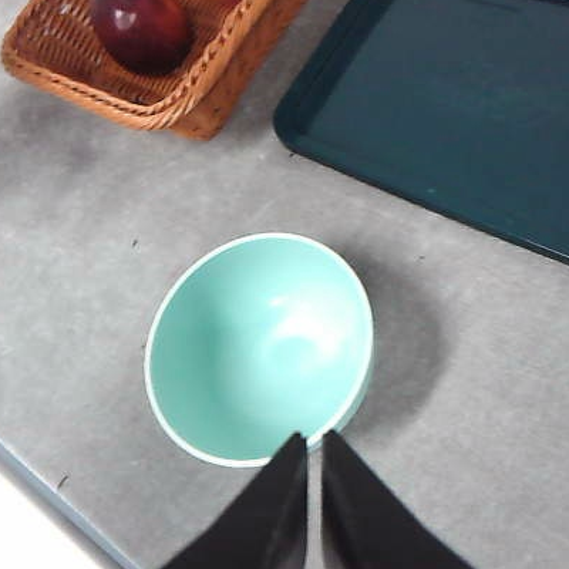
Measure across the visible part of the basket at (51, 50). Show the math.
True span ≈ 19.2 cm
Opposite edges: (2, 49), (270, 49)
Span in pixels = 270 - 2 = 268 px
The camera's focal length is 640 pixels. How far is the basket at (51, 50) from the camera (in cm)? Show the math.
Distance from the camera = focal length · true span / span in pixels = 640 · 19.2 / 268 = 45.9 cm
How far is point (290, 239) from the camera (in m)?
0.333
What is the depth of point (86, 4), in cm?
49.2
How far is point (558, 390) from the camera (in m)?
0.311
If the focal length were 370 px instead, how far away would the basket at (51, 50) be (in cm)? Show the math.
Distance from the camera = focal length · true span / span in pixels = 370 · 19.2 / 268 = 26.5 cm
